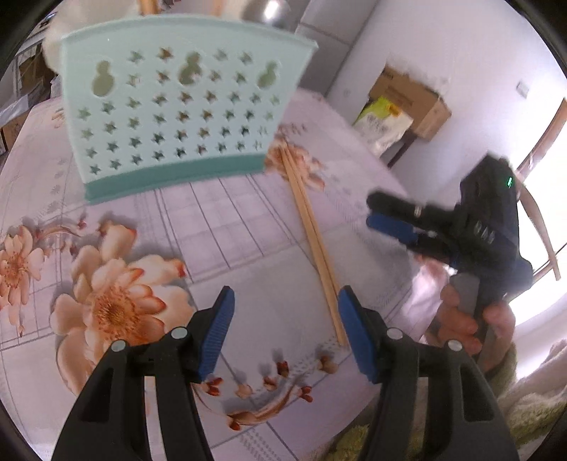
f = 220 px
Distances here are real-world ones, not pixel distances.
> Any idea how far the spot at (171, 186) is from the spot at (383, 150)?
~120 centimetres
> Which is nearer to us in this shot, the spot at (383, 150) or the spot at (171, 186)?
the spot at (171, 186)
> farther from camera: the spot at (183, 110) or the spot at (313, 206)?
the spot at (313, 206)
